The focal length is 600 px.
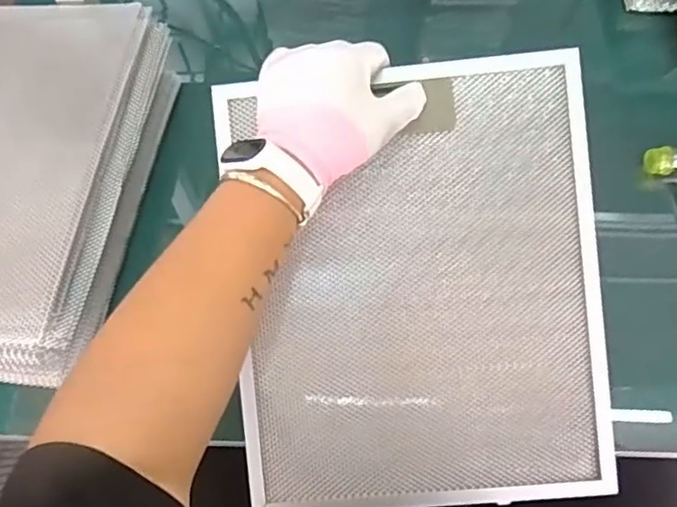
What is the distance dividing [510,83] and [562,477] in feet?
1.00

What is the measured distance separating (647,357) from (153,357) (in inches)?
32.75

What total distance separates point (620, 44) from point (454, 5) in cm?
21.0

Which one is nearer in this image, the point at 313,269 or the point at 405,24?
the point at 313,269

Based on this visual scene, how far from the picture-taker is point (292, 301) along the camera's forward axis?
0.47 metres

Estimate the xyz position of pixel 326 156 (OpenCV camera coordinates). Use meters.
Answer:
(-0.008, -0.065, 0.396)

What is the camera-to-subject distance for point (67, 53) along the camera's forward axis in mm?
675

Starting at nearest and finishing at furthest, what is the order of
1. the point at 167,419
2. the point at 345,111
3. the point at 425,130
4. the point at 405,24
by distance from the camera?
the point at 167,419 < the point at 345,111 < the point at 425,130 < the point at 405,24

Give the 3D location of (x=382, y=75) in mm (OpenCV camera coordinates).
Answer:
(33, -138, 459)

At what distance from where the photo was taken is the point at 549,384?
46.0cm

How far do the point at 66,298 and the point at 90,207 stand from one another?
0.262ft

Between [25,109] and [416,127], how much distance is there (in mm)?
452

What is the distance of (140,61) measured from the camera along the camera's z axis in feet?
1.85

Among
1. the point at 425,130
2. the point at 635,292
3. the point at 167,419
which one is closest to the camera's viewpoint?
the point at 167,419

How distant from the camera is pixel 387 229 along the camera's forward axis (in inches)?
18.39

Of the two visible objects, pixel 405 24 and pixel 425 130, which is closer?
pixel 425 130

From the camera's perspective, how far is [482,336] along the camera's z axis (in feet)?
1.54

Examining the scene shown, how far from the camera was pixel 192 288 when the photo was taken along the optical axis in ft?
1.09

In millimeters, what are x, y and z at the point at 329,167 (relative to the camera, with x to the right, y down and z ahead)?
(-6, -58, 398)

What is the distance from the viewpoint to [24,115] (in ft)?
2.13

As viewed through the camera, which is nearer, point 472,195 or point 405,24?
point 472,195

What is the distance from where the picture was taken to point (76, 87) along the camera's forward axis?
27.24 inches

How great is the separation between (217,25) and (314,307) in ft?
2.28
